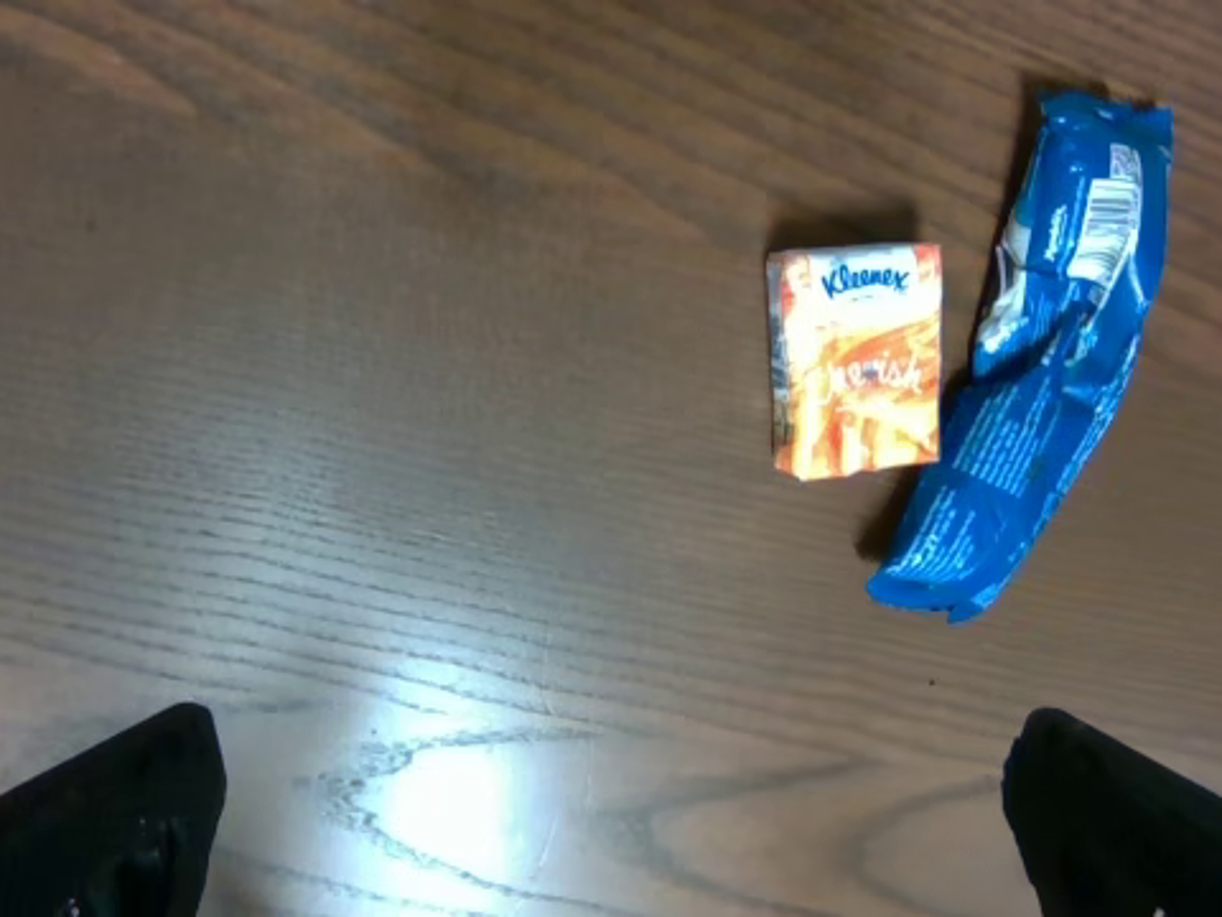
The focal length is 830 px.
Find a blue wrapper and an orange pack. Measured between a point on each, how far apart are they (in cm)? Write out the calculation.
Blue wrapper: pixel (1080, 245), depth ≈ 27.0 cm
Orange pack: pixel (854, 296), depth ≈ 25.9 cm
Offset across the image ≈ 8.0 cm
Depth offset = 27.0 - 25.9 = 1.1 cm
Straight-line distance = sqrt(offset across the image^2 + depth offset^2) = sqrt(8.0^2 + 1.1^2) = 8.1 cm
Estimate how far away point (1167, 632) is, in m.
0.354
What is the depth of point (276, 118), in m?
0.246
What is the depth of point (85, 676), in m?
0.271
